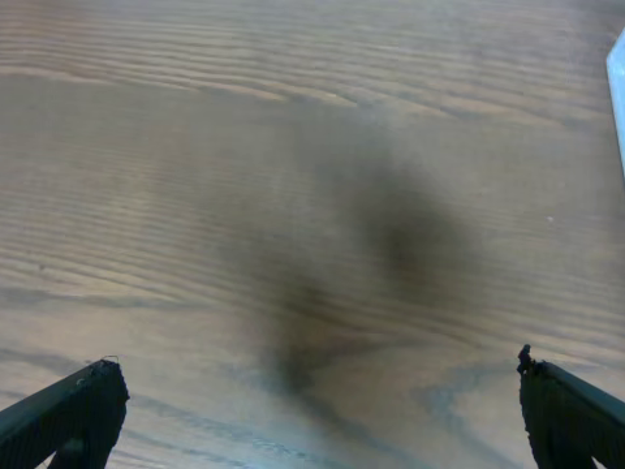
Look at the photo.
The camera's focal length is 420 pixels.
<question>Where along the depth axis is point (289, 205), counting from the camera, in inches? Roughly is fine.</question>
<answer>I'd estimate 12 in.</answer>
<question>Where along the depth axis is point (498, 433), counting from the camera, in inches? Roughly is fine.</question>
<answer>I'd estimate 10 in.</answer>
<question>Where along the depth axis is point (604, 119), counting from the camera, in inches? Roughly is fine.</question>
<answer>I'd estimate 13 in.</answer>
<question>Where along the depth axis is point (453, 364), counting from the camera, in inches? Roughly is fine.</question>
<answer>I'd estimate 10 in.</answer>
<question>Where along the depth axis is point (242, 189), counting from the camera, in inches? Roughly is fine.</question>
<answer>I'd estimate 13 in.</answer>
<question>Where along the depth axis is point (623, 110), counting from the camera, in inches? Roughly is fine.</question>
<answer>I'd estimate 12 in.</answer>
